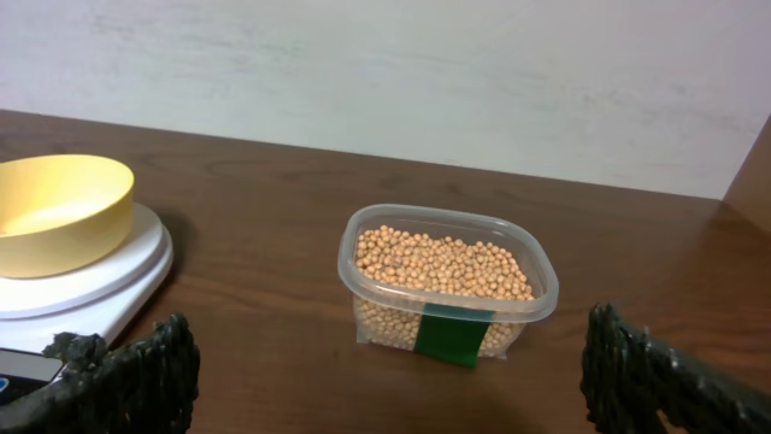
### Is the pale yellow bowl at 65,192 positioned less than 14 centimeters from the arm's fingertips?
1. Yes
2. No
2.

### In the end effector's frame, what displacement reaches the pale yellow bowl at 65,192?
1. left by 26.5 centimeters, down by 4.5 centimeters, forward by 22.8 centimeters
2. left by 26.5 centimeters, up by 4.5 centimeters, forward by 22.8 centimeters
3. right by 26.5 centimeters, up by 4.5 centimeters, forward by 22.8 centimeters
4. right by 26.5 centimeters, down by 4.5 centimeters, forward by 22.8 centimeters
1.

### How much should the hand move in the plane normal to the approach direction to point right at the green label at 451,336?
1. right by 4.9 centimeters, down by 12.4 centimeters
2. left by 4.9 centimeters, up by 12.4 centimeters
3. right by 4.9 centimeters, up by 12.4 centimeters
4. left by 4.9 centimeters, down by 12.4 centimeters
1.

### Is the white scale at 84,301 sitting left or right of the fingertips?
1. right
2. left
2.

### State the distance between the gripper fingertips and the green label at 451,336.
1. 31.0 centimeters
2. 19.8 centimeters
2.

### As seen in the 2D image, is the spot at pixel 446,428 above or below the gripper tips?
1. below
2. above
1.

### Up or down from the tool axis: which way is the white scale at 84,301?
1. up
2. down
2.

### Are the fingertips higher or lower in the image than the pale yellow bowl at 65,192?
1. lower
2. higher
1.

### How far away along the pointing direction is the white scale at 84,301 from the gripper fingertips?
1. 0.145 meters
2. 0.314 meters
1.

